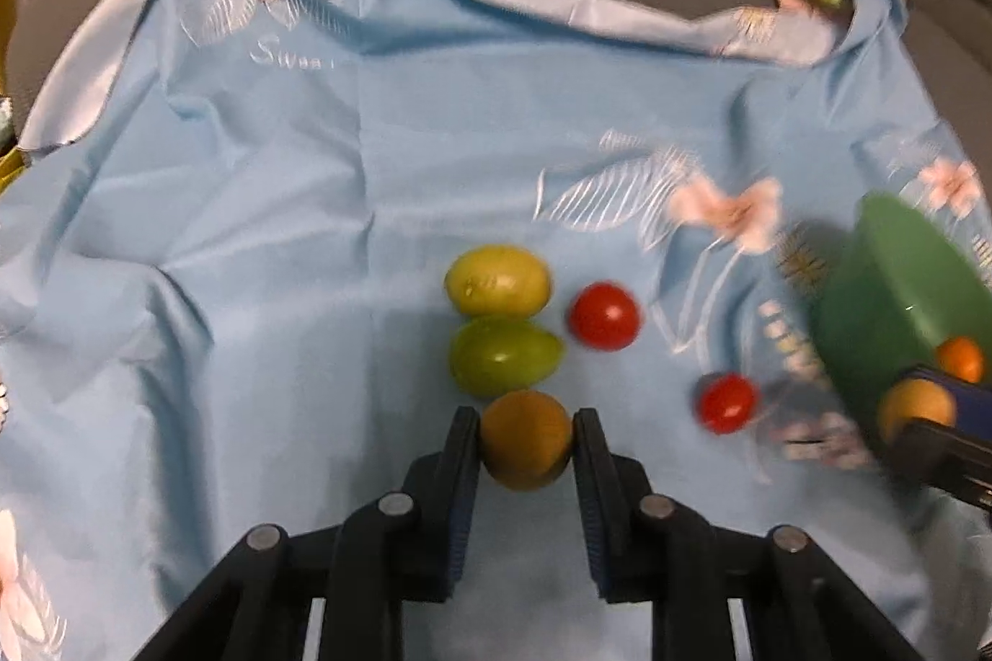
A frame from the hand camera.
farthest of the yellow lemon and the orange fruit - the yellow lemon
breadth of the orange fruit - 2.3 centimetres
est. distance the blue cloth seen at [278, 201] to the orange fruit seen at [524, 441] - 17.1 centimetres
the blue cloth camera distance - 18.8 centimetres
